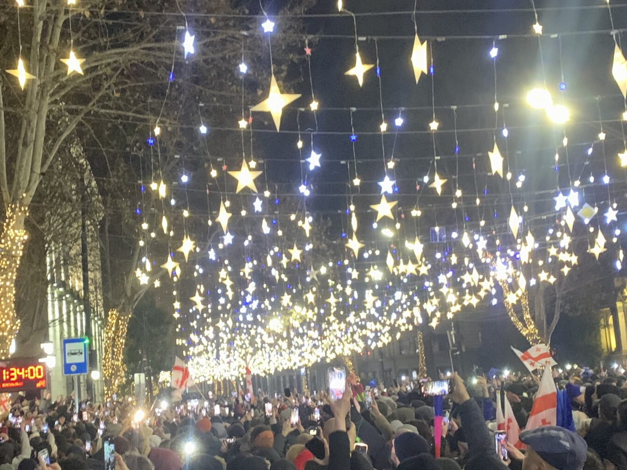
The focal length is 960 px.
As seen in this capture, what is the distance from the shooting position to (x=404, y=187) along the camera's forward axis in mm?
57736

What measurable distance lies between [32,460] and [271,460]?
2384mm

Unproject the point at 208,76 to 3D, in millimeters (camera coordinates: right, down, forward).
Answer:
(-2333, -3508, 21396)

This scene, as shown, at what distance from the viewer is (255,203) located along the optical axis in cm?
3486

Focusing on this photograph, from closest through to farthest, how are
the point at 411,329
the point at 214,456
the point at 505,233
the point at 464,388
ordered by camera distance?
the point at 214,456
the point at 464,388
the point at 505,233
the point at 411,329

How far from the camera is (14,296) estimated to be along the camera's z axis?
20371 mm

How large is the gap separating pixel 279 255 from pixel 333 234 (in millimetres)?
21050

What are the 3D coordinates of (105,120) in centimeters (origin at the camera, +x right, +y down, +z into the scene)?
(-514, -282, 2368)

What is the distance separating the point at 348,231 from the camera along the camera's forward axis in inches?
2451

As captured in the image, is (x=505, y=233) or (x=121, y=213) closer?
(x=121, y=213)

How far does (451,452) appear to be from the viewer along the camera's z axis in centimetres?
1040

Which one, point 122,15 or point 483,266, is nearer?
point 122,15

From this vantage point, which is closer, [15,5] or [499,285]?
[15,5]

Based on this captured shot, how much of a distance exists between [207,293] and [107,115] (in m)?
37.0

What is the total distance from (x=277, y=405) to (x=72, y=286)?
84.1 feet

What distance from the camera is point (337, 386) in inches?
408

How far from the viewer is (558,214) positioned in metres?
50.1

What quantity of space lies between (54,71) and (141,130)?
20.6ft

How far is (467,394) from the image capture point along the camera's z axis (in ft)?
29.0

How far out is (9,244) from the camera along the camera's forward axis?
1937 cm

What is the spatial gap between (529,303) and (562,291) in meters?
2.55

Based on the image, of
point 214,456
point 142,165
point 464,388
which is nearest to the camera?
point 214,456

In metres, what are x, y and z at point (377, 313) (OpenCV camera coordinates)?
(4.57, 5.69, 69.86)
